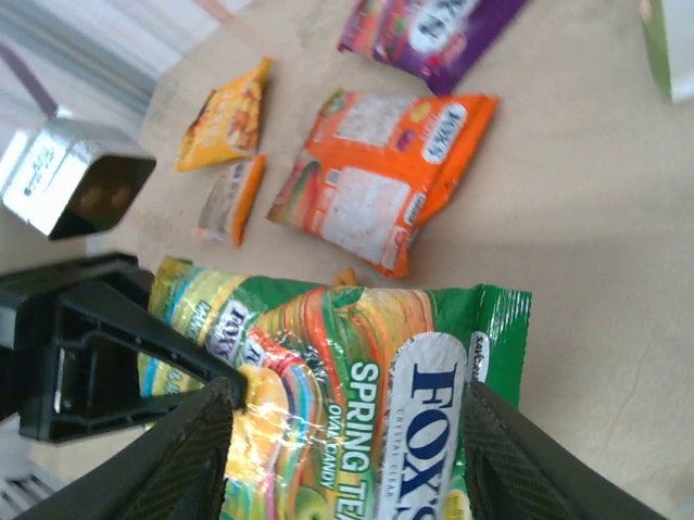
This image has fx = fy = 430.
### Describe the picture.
Black gripper fingers are around a colourful packet, with several other packets lying on a pale surface behind it.

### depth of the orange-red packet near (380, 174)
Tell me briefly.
About 11.8 in from the camera.

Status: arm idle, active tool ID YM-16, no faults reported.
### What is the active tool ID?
The active tool ID is YM-16.

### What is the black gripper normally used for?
It is used for grasping and holding objects.

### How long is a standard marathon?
A standard marathon is about 42.2 kilometres long.

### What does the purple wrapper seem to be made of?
It seems to be made of thin, shiny plastic film.

